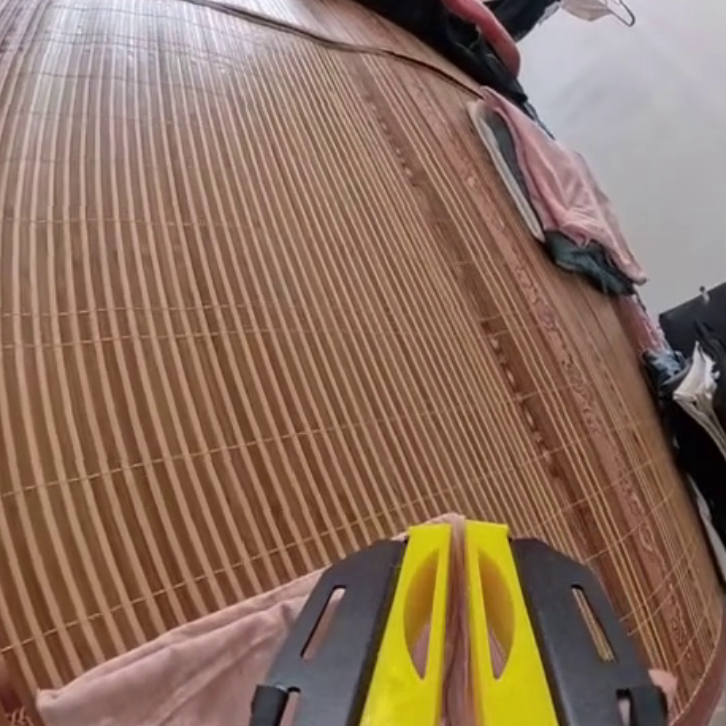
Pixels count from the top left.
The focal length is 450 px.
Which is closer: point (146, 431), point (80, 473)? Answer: Point (80, 473).
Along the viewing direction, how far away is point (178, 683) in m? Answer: 0.197 m.
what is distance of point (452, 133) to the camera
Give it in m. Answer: 0.833 m.
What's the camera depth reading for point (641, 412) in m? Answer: 0.760 m.
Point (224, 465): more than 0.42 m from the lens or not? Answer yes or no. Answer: No.
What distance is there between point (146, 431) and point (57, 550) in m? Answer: 0.097 m.
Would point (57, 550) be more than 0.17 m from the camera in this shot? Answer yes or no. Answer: Yes.
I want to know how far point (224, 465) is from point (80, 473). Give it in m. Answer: 0.099 m.
